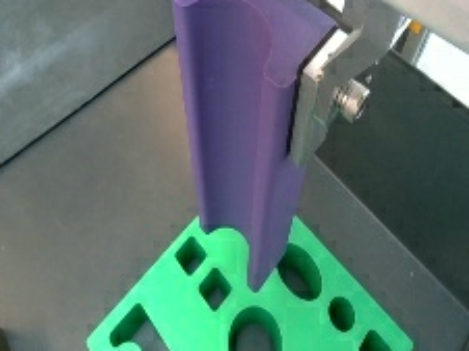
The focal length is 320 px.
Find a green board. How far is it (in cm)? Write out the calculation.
Location: (177, 345)
Edge pixels: (104, 320), (393, 320)
Apparent size = 393 - 104 = 289 px
Actual size ~ 29.0 cm
Depth = focal length * actual size / apparent size = 320 * 29.0 / 289 = 32.1 cm
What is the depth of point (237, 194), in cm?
20.4
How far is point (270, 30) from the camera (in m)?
0.120
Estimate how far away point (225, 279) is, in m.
0.346
